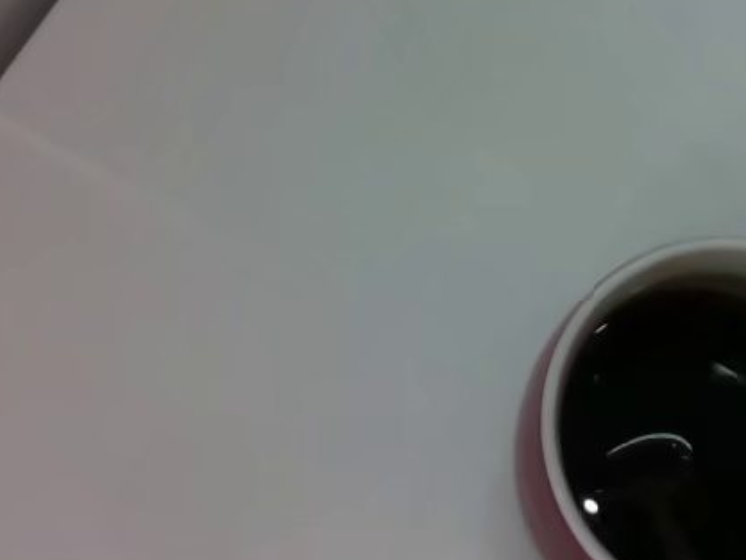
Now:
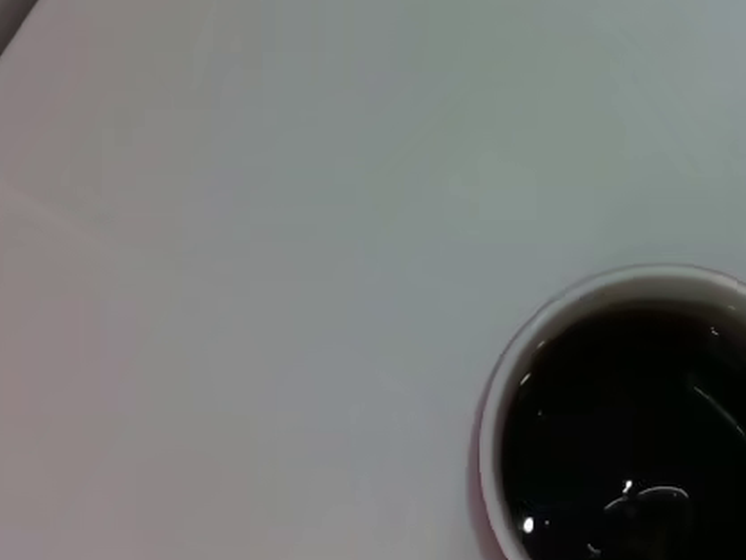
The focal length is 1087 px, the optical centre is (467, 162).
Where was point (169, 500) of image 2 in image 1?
[203, 463]
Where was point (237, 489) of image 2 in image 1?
[272, 455]
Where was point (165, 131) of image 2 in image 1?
[210, 95]
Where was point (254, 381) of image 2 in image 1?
[293, 348]
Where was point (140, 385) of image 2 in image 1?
[177, 347]
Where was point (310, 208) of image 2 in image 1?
[354, 178]
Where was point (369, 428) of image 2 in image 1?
[408, 400]
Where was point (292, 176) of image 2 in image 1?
[337, 145]
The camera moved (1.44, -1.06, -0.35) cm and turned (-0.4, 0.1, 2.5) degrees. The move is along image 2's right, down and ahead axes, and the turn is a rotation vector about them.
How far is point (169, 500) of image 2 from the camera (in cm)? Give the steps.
Same point in image 1: (203, 463)
Lens distortion: small
Corrected for the turn = (203, 463) rotated by (0.4, -0.1, -2.5) degrees = (215, 466)
Parallax in x = 215 - 169 = 46 px
Pixels from centre = 215 - 467 = -252 px
Depth = (focal length · move right - pixels from centre · move ahead) / parallax = (1087 · 1.44 - (-252) · (-0.35)) / 46 = (1565.28 - 88.2) / 46 = 1477.08 / 46 = 32.1 cm
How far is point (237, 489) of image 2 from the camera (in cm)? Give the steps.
Same point in image 1: (272, 455)
Lens distortion: small
Corrected for the turn = (272, 455) rotated by (0.4, -0.1, -2.5) degrees = (283, 455)
Parallax in x = 283 - 237 = 46 px
Pixels from centre = 283 - 467 = -184 px
Depth = (focal length · move right - pixels from centre · move ahead) / parallax = (1087 · 1.44 - (-184) · (-0.35)) / 46 = (1565.28 - 64.4) / 46 = 1500.88 / 46 = 32.6 cm
